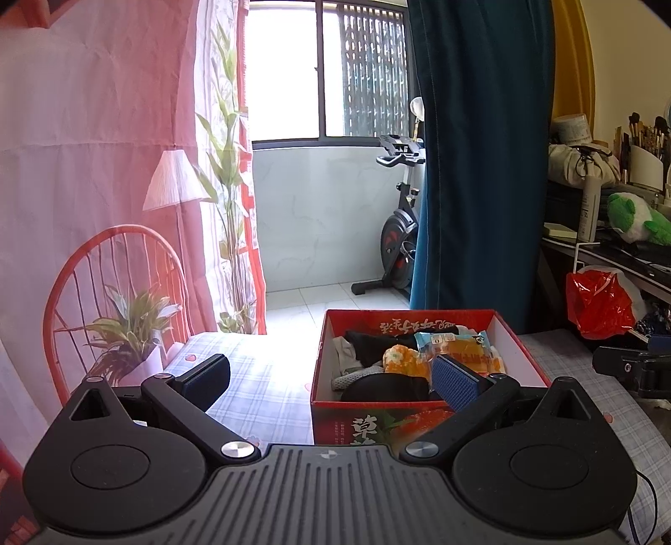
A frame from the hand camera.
Operator: How far is the red cardboard box located at 520,348 from me, looking through this camera? Answer "unknown" if you can't see it.
Robot: 406 millimeters
Operator: Does the gap between the lens and the potted plant located at 126,336 exceed 200 millimeters? Answer "unknown" if you can't see it.
Robot: Yes
